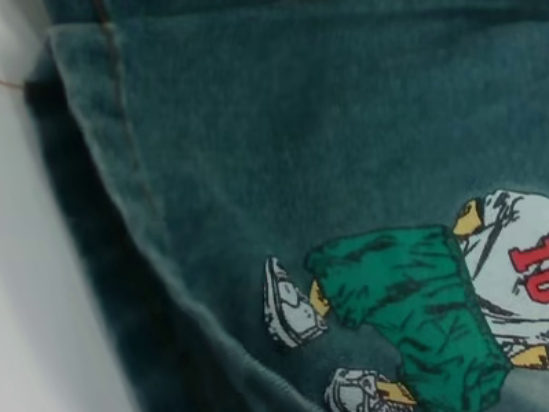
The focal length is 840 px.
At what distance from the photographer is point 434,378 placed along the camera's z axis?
0.225m

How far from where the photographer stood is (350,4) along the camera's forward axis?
25.4cm

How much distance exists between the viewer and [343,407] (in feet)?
0.664

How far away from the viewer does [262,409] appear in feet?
0.602

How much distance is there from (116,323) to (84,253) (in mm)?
18

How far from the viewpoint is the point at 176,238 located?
20.1cm

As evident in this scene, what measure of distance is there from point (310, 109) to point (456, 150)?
54mm

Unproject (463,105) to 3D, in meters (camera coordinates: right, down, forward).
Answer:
(0.060, -0.032, 0.272)

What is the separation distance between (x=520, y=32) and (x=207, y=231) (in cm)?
14.3

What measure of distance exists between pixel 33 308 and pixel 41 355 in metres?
0.011

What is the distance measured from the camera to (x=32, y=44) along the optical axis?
0.697ft

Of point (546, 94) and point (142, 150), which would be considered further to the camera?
point (546, 94)

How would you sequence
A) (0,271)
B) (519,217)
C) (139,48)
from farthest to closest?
(519,217) → (139,48) → (0,271)

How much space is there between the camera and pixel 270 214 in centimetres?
22.5

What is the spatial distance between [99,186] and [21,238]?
2.4 cm

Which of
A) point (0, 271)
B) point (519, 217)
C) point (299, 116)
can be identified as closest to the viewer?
point (0, 271)

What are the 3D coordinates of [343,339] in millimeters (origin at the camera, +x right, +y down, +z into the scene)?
(17, 34, 213)

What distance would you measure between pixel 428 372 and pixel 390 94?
0.085m

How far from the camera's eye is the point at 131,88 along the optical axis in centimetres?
21.0

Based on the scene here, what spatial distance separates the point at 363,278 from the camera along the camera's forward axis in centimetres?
23.2

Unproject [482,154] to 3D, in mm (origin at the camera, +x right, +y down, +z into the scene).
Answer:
(66, -17, 272)

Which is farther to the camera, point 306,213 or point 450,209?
point 450,209

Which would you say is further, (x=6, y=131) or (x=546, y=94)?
(x=546, y=94)
